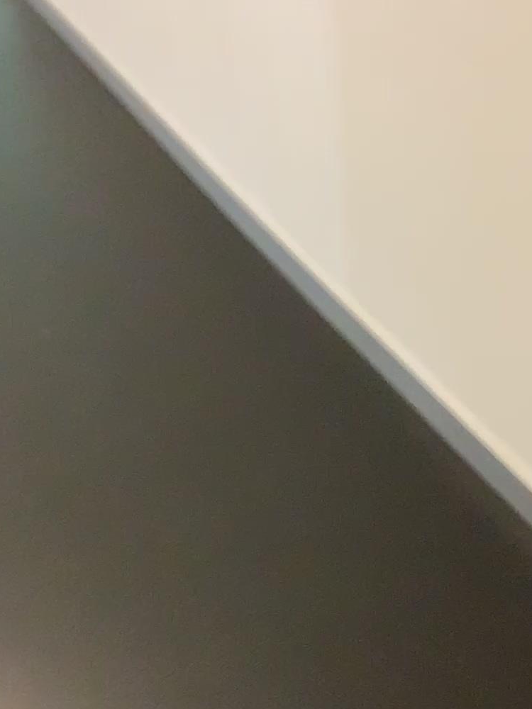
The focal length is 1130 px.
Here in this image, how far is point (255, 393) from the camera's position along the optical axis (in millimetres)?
2021

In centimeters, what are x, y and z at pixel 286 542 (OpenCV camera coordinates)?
(3, 29, 175)

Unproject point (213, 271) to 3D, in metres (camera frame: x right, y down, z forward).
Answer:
(-0.11, -0.17, 2.33)

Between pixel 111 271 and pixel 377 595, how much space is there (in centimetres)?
102

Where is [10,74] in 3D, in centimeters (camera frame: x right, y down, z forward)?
(-69, -75, 314)

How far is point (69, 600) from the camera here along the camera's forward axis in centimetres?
171

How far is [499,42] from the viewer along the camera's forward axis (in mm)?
1340

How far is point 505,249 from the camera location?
1500mm

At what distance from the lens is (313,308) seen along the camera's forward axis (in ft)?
7.17

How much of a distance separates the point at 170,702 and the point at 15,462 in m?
0.59

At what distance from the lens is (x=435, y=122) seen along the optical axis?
1.54 m

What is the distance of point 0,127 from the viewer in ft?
9.54

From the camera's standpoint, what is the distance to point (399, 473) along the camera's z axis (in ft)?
6.00

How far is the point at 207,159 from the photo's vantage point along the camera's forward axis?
253 cm
